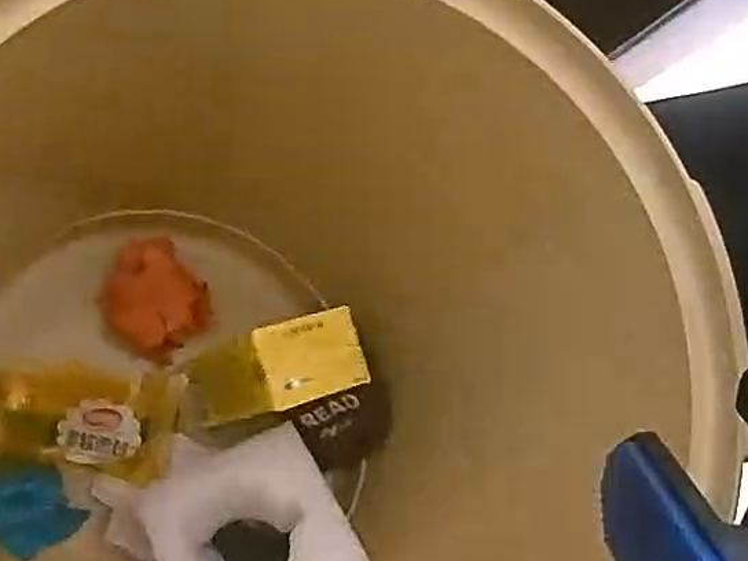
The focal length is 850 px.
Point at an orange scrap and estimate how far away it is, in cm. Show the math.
Position in the image: (150, 296)
Endpoints: (116, 254), (183, 340)
Size in the image = √((183 - 116)² + (340 - 254)²) = 109 px
Real size ≈ 6.0 cm
Distance = focal length · real size / size in the image = 850 · 6.0 / 109 = 46.8 cm
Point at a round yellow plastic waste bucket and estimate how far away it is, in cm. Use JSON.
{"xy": [410, 147], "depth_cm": 35.5}
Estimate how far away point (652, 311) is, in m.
0.289
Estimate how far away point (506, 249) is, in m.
0.353
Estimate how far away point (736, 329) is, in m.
0.267
